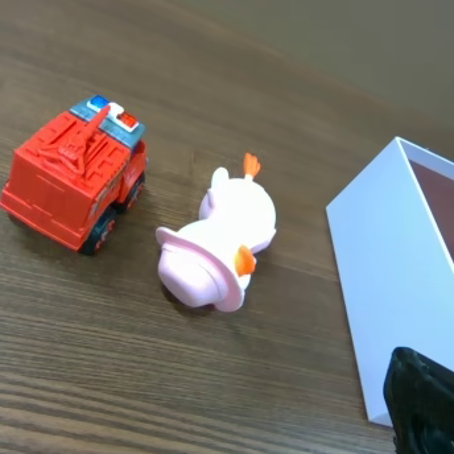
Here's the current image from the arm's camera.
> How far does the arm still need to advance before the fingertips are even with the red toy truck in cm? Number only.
12.0
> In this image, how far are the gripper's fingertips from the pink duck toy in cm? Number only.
14.7
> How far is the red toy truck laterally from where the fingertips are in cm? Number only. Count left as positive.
5.1
